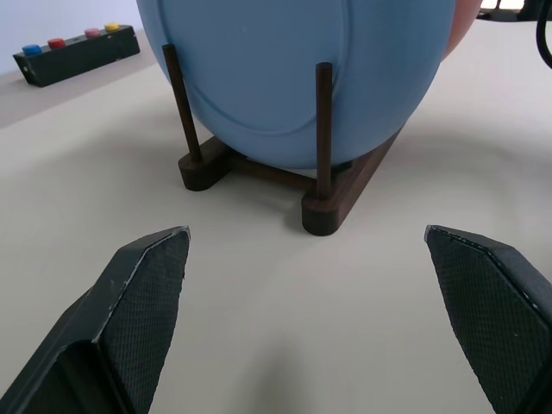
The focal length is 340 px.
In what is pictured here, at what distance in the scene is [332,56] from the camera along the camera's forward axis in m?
0.16

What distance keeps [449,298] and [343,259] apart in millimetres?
106

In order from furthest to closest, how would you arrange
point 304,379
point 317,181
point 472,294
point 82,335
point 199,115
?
point 199,115 > point 317,181 > point 304,379 > point 472,294 > point 82,335

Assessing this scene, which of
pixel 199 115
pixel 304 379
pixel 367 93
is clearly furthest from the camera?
pixel 199 115

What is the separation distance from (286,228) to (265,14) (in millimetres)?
121

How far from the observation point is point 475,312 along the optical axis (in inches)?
3.02

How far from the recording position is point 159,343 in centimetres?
7.7

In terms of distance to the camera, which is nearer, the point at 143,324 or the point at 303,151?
the point at 143,324

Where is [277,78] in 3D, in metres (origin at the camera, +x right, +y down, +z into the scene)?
(0.001, -0.071, 0.186)

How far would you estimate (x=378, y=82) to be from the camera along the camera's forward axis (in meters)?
0.17

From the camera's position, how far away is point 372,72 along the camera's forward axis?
0.16 meters

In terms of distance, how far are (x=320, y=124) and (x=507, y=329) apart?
13.4cm

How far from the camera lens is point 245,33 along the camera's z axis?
17.9 cm

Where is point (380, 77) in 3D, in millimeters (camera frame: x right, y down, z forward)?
(51, -63, 164)

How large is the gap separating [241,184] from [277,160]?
40mm

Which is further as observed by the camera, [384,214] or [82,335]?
[384,214]

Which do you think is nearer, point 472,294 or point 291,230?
point 472,294

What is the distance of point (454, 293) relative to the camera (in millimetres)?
87

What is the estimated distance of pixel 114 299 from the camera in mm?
62

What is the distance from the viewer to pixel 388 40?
151 mm

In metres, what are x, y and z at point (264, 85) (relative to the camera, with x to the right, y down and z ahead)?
(-0.006, -0.069, 0.194)

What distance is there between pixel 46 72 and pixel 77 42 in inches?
2.52

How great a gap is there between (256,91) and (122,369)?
0.17 meters
